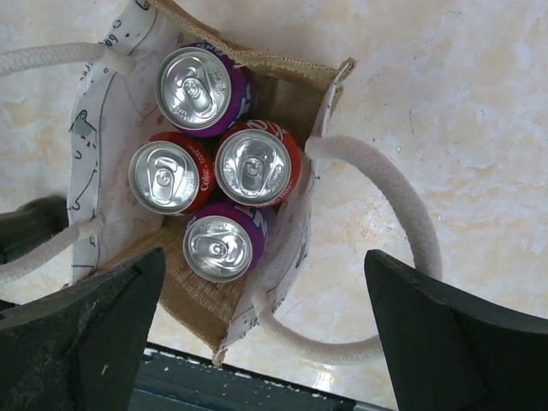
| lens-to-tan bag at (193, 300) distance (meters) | 0.252 |
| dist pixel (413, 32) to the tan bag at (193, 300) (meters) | 0.304 |
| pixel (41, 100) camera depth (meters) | 0.358 |
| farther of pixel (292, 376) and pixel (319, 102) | pixel (292, 376) |
